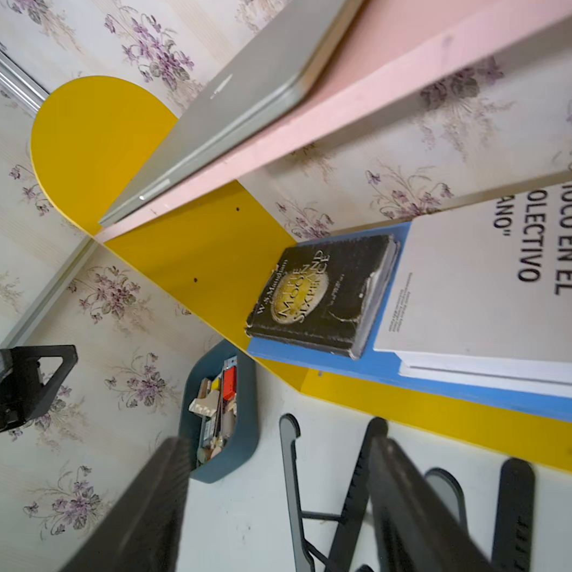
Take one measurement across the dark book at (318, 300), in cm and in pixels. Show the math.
Real size ≈ 14.9 cm
Endpoints: (309, 347), (332, 241)
Apparent size = √((332 - 309)² + (347 - 241)²) = 108 px
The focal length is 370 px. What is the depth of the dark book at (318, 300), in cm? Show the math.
Distance from the camera = focal length × real size / apparent size = 370 × 14.9 / 108 = 51.0 cm
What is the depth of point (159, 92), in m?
0.598
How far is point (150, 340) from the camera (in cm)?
83.7
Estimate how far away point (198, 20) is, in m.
0.463
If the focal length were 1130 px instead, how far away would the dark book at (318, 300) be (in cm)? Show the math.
Distance from the camera = focal length × real size / apparent size = 1130 × 14.9 / 108 = 155.9 cm
